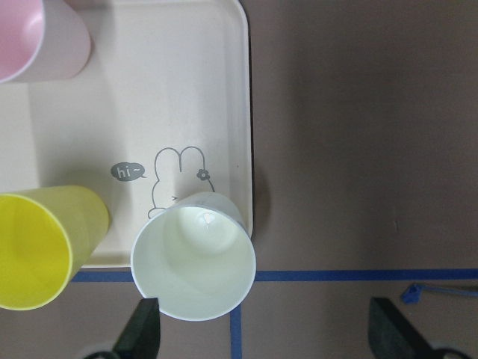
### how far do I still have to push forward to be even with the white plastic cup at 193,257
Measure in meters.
That'd be 0.103 m.

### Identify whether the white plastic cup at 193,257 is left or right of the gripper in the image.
For the white plastic cup at 193,257, it's left.

